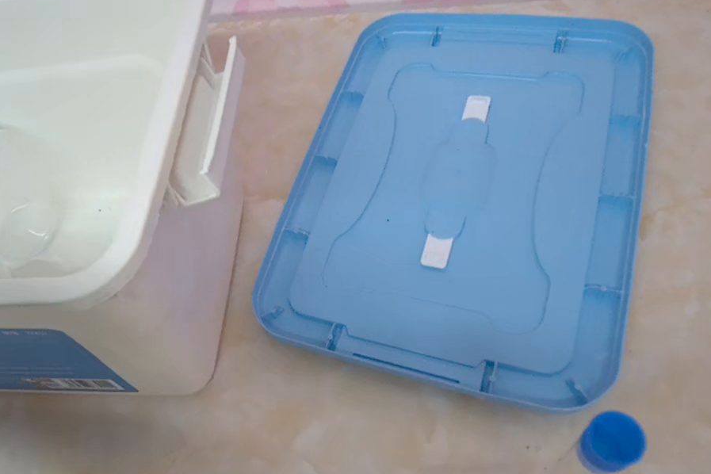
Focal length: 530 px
For my lab report, what is the width of the blue lid at [456, 235]?
About 251 millimetres, judging by the image.
I'd like the distance from the camera to the blue lid at [456, 235].
About 393 millimetres.
From where this photo was taken, how far away is the white bin at [76, 60]?
About 393 millimetres from the camera.
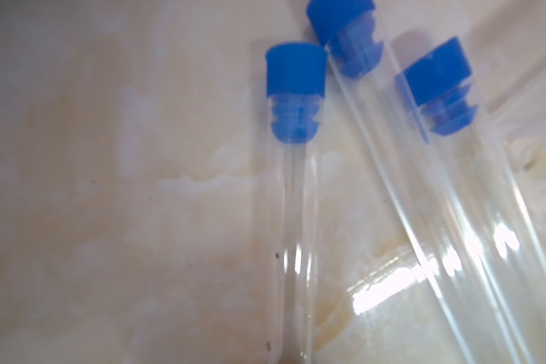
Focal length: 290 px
For my lab report, what is the width of the blue cap at [297, 61]?
About 15 millimetres, judging by the image.
I'd like the distance from the camera to the blue cap at [297, 61].
About 71 millimetres.
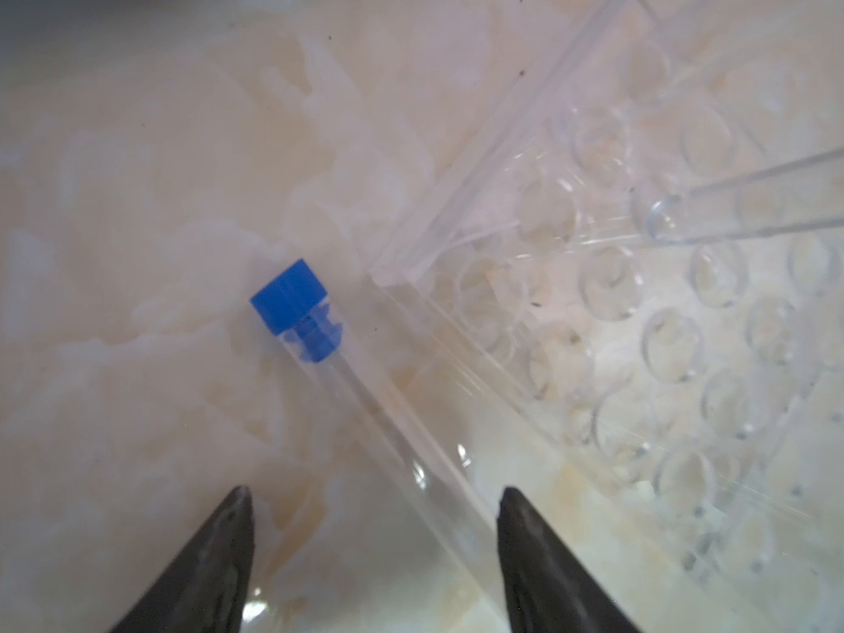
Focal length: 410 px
I'd like the distance from the camera to the blue cap at [288, 303].
About 92 millimetres.
